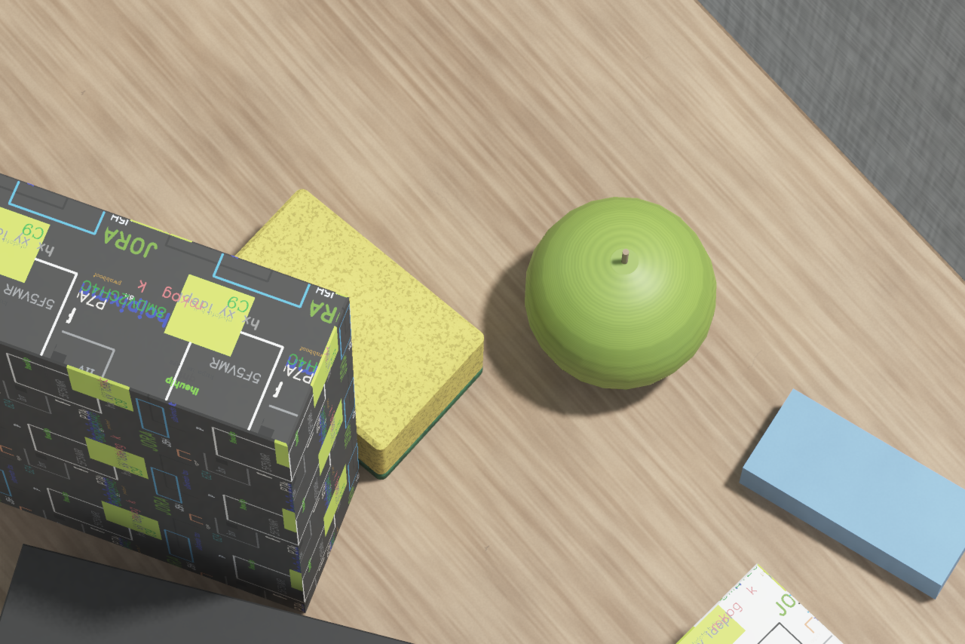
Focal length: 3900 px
- Tell me the distance between the camera and pixel <191, 203>.
A: 0.86 meters
B: 1.58 meters
C: 0.47 meters
D: 2.91 meters
- B
- Pixel <250, 390> from the block at pixel <860, 492>, distance?
A: 0.30 meters
B: 0.16 meters
- A
- Tell me how far it is between pixel <170, 139> and pixel <191, 203>.
- 0.03 meters.
- What distance is the block at pixel <860, 492> from the camera at?
A: 1.52 meters
B: 0.89 meters
- A
- distance pixel <914, 134> and pixel <632, 44>
A: 0.49 meters
B: 0.35 meters
C: 0.24 meters
- A
